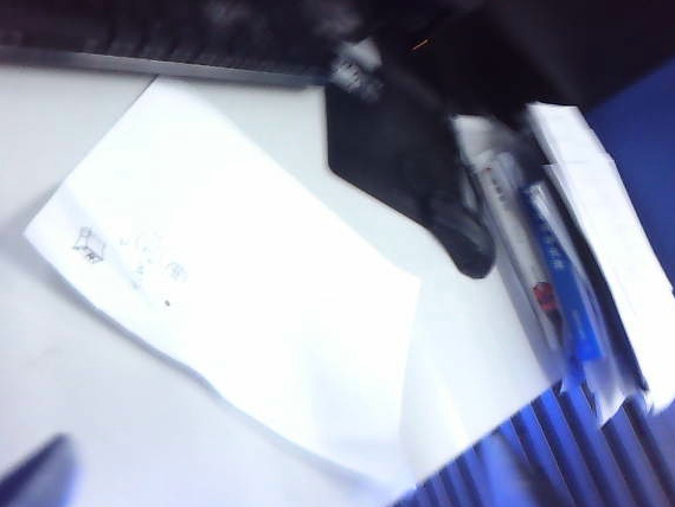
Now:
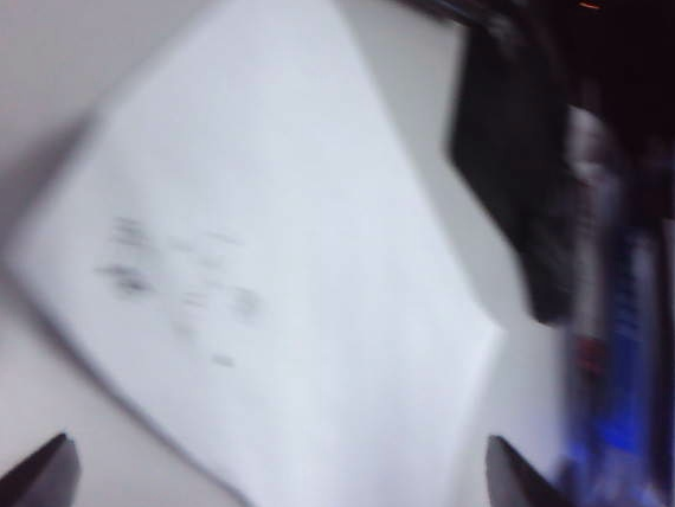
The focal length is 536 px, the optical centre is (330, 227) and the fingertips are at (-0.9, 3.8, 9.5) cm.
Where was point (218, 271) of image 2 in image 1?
[152, 253]
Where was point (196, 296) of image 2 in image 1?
[139, 267]
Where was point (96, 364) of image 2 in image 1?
[77, 292]
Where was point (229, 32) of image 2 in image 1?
[135, 128]
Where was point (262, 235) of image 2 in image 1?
[181, 231]
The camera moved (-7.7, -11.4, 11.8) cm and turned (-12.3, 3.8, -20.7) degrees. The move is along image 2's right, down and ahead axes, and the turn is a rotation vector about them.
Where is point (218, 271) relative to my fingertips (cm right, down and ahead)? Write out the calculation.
Same point in image 1: (152, 253)
Lens distortion: small
With the camera's turn undone = (152, 253) rotated by (12.3, -3.8, 20.7) degrees = (131, 64)
Parallax in y = 64 - 271 = -207 px
Pixels from centre = 64 - 227 = -163 px
Depth = (focal length * move down - pixels from centre * move ahead) / parallax = (536 * (-11.4) - (-163) * 11.8) / (-207) = (-6110.4 - (-1923.4)) / (-207) = -4187 / (-207) = 20.2 cm
Right of the camera = (x - centre x) * depth / focal length = (218 - 330) * 20.2 / 536 = -4.2 cm
Down from the camera = (y - centre y) * depth / focal length = (271 - 227) * 20.2 / 536 = 1.7 cm
From the fingertips = (right, down, depth) - fingertips = (-4.2, 1.7, 20.2) - (-0.9, 3.8, 9.5) = (-3.3, -2.1, 10.7) cm
Between the fingers? no
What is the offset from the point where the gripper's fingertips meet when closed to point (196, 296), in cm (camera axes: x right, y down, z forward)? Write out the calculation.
Same point in image 1: (139, 267)
Lens distortion: small
With the camera's turn undone = (139, 267) rotated by (12.3, -3.8, 20.7) degrees = (113, 73)
Parallax in y = 73 - 296 = -223 px
Pixels from centre = 73 - 227 = -154 px
Depth = (focal length * move down - pixels from centre * move ahead) / parallax = (536 * (-11.4) - (-154) * 11.8) / (-223) = (-6110.4 - (-1817.2)) / (-223) = -4293.2 / (-223) = 19.3 cm
Right of the camera = (x - centre x) * depth / focal length = (196 - 330) * 19.3 / 536 = -4.8 cm
Down from the camera = (y - centre y) * depth / focal length = (296 - 227) * 19.3 / 536 = 2.5 cm
From the fingertips = (right, down, depth) - fingertips = (-4.8, 2.5, 19.3) - (-0.9, 3.8, 9.5) = (-3.9, -1.3, 9.8) cm
Between the fingers? no
